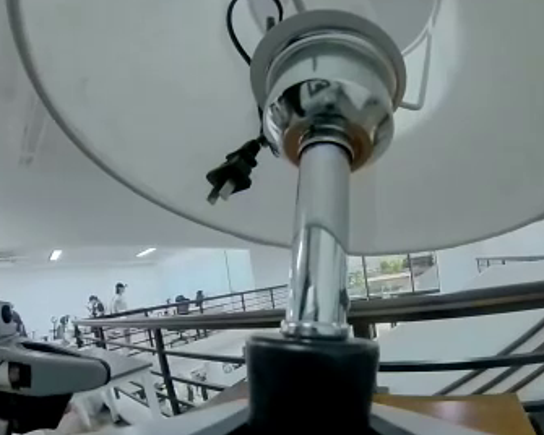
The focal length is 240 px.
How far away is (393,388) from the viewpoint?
1.846 meters

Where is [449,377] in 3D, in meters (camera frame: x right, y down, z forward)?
(1.713, 1.482, 1.641)

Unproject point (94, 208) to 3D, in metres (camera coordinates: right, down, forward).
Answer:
(-3.117, -0.298, 4.078)

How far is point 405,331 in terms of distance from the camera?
77.05 inches

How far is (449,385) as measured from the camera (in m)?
1.599

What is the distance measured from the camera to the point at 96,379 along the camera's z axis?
166mm

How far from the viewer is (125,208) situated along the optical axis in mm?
4362

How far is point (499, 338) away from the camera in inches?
56.42

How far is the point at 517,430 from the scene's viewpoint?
0.749ft

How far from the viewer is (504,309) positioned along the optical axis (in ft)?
1.583

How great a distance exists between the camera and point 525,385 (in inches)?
44.63
